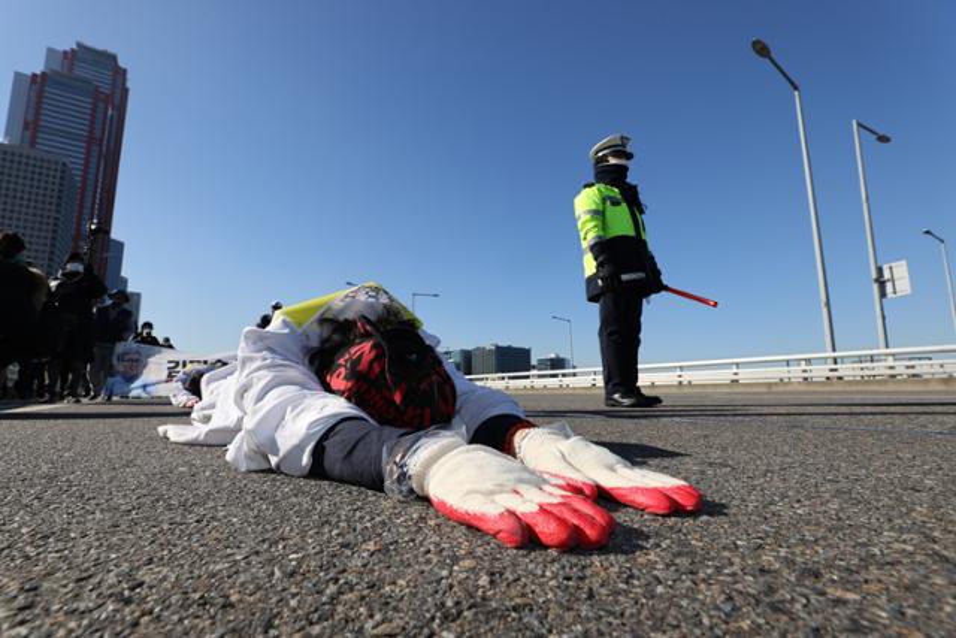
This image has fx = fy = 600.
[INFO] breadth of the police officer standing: 0.5 m
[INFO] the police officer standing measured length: 2.0 m
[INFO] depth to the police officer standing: 4.3 m
